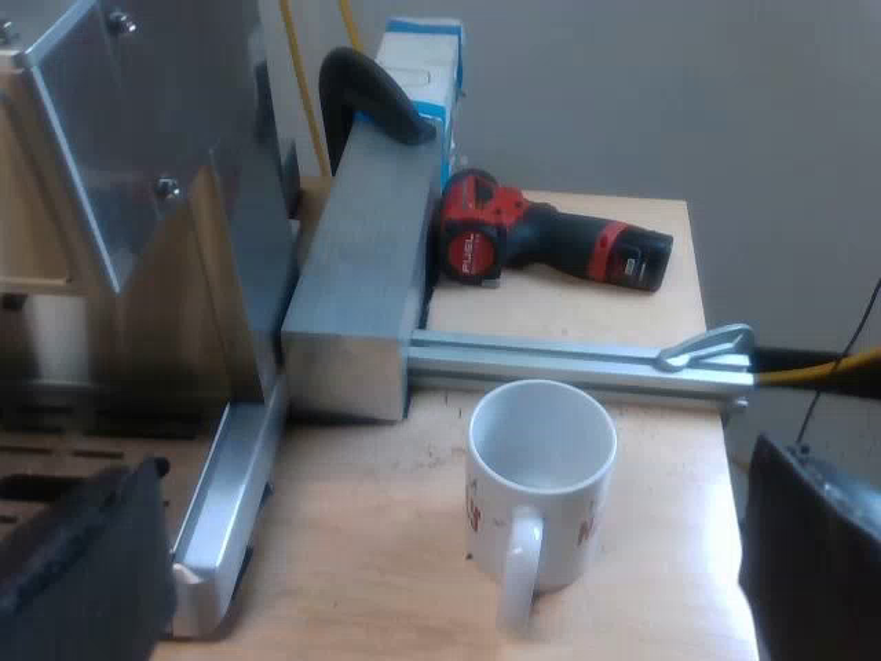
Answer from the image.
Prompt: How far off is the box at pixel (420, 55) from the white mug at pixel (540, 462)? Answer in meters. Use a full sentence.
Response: In the real scene, the white mug at pixel (540, 462) and the box at pixel (420, 55) are separated by 0.483 meters, point to point.

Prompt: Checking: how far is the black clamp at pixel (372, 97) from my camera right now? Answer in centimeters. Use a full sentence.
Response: Measured from the camera, the black clamp at pixel (372, 97) is 72.2 centimeters away.

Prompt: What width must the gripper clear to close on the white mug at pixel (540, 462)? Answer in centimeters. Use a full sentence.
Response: A gripper closing on the white mug at pixel (540, 462) needs an opening of about 7.4 centimeters.

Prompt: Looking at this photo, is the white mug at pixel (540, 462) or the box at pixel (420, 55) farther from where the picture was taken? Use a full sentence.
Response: Of the white mug at pixel (540, 462) and the box at pixel (420, 55), the one sitting further away is the box.

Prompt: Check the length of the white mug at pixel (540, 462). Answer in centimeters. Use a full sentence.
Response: In the real world, the longest dimension of the white mug at pixel (540, 462) is about 12.1 centimeters.

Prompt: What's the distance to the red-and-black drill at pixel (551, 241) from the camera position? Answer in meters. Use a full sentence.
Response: The depth of the red-and-black drill at pixel (551, 241) is 0.679 meters.

